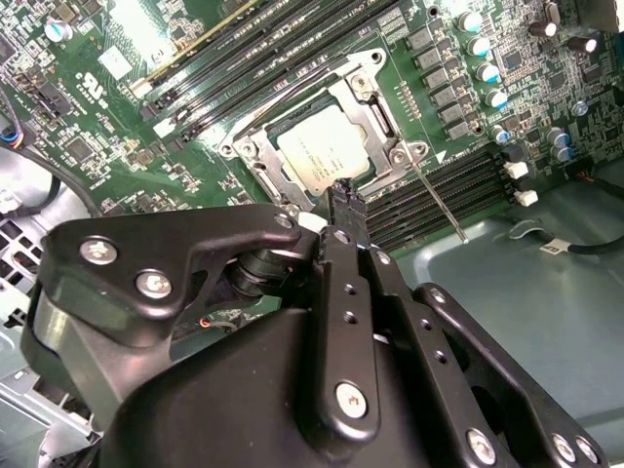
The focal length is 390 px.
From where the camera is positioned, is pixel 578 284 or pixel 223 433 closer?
pixel 223 433

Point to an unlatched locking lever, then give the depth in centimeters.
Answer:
(441, 202), 22.7 centimeters

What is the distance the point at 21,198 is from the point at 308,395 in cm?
27.5

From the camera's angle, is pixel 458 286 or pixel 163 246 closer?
pixel 163 246

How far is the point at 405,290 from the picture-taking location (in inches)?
4.45

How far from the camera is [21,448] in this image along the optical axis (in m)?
0.242

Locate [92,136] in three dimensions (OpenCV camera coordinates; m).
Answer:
(-0.125, -0.054, 0.218)

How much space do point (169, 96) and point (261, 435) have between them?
18.4 cm

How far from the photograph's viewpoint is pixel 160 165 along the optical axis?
227 mm

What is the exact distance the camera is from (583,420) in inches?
5.51

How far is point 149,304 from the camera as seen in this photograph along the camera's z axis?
0.215 ft

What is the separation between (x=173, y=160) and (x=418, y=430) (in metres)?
0.199

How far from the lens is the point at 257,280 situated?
0.363 ft

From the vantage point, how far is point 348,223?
14.2cm

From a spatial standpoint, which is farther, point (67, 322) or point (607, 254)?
point (607, 254)

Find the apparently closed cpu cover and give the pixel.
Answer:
(379, 116)

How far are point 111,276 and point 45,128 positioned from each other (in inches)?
7.90

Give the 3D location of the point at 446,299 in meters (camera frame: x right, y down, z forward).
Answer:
(0.042, 0.021, 0.118)

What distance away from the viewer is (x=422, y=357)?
0.082 meters
